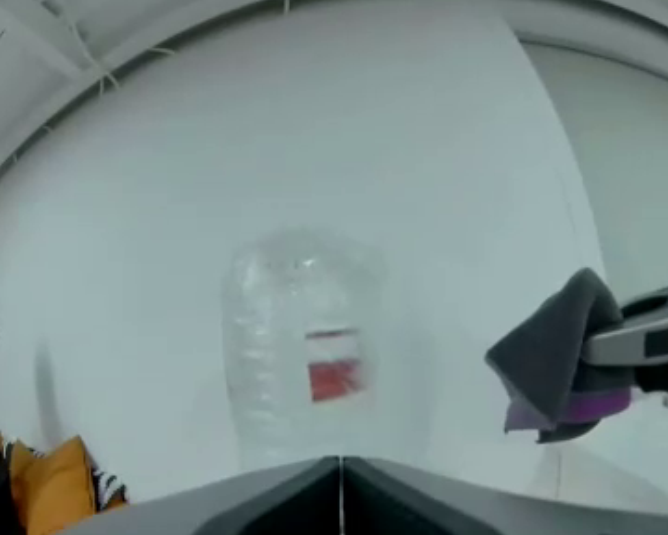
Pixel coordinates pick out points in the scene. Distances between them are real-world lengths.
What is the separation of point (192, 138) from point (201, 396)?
0.96m

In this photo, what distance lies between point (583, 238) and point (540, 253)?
18.4 centimetres

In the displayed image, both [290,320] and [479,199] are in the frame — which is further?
[479,199]

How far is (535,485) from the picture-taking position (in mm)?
570

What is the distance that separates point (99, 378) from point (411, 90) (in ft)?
5.21

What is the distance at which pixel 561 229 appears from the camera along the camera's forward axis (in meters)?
0.74

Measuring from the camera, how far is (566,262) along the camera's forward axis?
719 millimetres

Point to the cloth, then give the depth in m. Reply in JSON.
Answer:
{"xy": [553, 353], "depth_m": 0.184}

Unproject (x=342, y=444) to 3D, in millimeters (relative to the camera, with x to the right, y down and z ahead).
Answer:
(11, 270, 373)

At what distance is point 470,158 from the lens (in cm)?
83.5

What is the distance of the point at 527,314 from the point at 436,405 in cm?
37.8

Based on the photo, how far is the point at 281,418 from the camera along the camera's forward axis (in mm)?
361

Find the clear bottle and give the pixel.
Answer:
(303, 357)

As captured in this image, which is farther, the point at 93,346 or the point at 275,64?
the point at 275,64

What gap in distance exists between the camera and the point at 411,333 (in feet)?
2.43

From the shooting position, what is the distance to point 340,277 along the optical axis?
44.5 centimetres

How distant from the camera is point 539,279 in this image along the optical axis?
72.1 centimetres

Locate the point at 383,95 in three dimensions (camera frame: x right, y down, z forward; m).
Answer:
(0.165, -0.610, 0.935)

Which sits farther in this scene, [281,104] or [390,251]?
[281,104]
